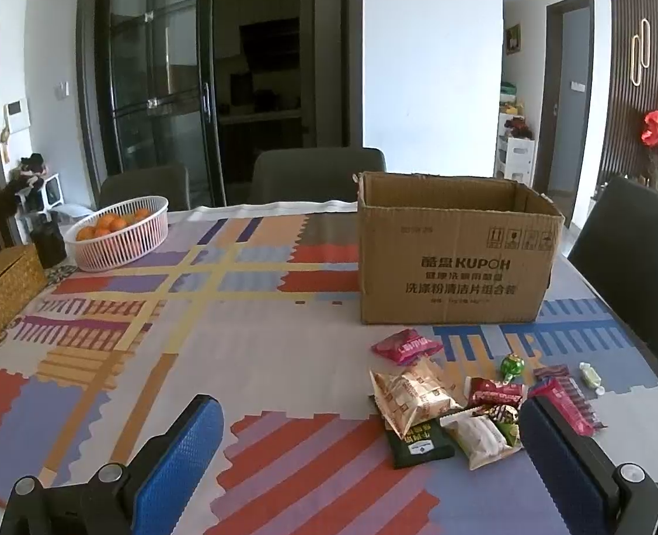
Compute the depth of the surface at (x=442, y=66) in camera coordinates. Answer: Looks like 1299 mm.
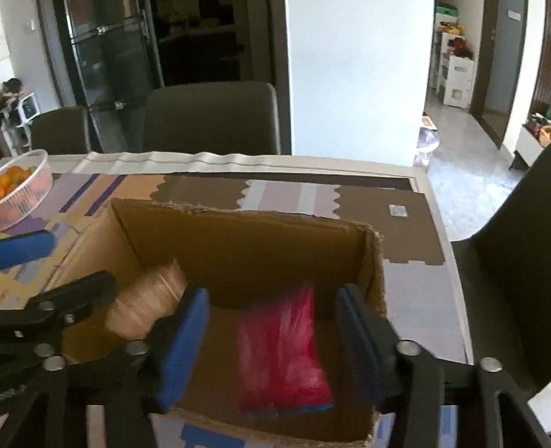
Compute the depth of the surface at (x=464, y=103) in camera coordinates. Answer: Looks like 2651 mm.
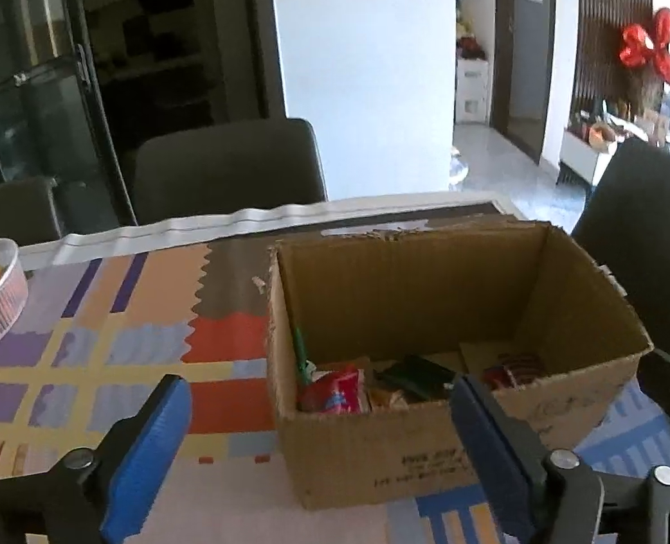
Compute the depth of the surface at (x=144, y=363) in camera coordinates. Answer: Looks like 389 mm.
